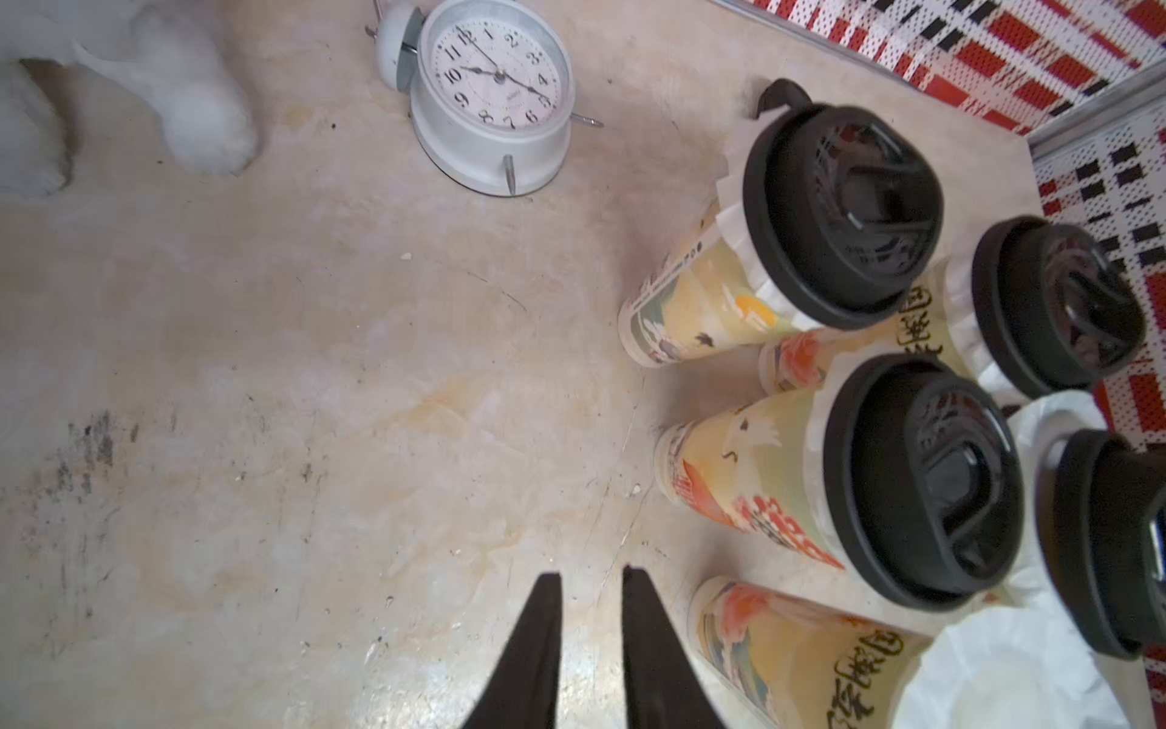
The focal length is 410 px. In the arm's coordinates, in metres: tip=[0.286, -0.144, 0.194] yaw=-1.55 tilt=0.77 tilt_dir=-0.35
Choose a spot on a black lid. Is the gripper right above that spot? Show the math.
Black lid: at (925, 499)
Spot straight below the gripper: (494, 511)
Gap right in the image ≈ 0.108 m
Gap up in the image ≈ 0.016 m
Image right, in the arm's axes = (cos(yaw), sin(yaw)) = (cos(-1.55), sin(-1.55)) = (0.021, -1.000)
Image up, in the arm's axes = (-sin(yaw), cos(yaw)) = (1.000, 0.021)
Move = gap right × image right + gap up × image up = 0.108 × (0.021, -1.000) + 0.016 × (1.000, 0.021) = (0.018, -0.108) m
Target = tip + move = (0.286, -0.144) + (0.018, -0.108) = (0.304, -0.252) m
Length of the move = √(0.018² + (-0.108)²) = 0.109 m
Lined up (within 0.02 m)? 0.109 ≥ 0.02, so no
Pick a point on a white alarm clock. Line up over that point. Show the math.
White alarm clock: at (480, 62)
Spot straight below the gripper: (494, 511)
Gap right in the image ≈ -0.028 m
Gap up in the image ≈ 0.274 m
Image right, in the arm's axes = (cos(yaw), sin(yaw)) = (cos(-1.55), sin(-1.55)) = (0.021, -1.000)
Image up, in the arm's axes = (-sin(yaw), cos(yaw)) = (1.000, 0.021)
Move = gap right × image right + gap up × image up = -0.028 × (0.021, -1.000) + 0.274 × (1.000, 0.021) = (0.273, 0.034) m
Target = tip + move = (0.286, -0.144) + (0.273, 0.034) = (0.559, -0.110) m
Length of the move = √(0.273² + 0.034²) = 0.275 m
Lined up already (within 0.02 m)? 0.275 ≥ 0.02, so no
